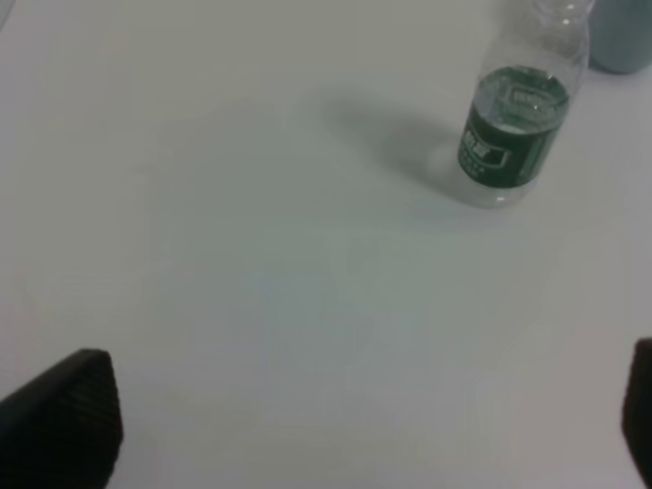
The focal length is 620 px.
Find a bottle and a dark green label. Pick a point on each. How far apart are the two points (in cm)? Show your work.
Bottle: pixel (535, 66), depth: about 32.9 cm
Dark green label: pixel (520, 109), depth: about 34.3 cm
Offset in the image plane: about 2.0 cm
Depth offset = 34.3 - 32.9 = 1.4 cm
Total distance = sqrt(offset in the image plane^2 + depth offset^2) = sqrt(2.0^2 + 1.4^2) = 2.4 cm
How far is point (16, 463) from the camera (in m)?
0.089
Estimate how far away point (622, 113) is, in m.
0.489
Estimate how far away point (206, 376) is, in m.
0.340
